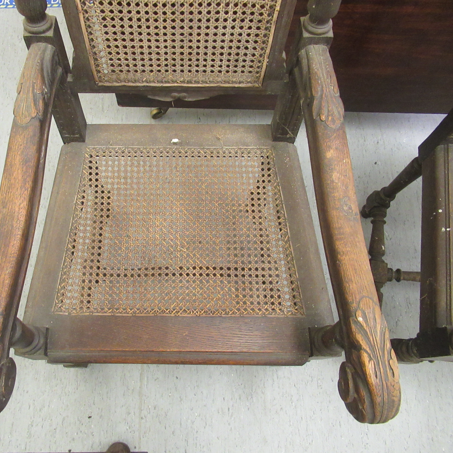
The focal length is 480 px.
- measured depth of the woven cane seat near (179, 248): 35 in
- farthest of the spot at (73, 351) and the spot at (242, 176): The spot at (242, 176)
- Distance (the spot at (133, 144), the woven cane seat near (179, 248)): 10 in
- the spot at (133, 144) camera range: 38 in
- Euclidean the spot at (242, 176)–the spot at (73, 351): 18 in
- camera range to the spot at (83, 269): 34 in
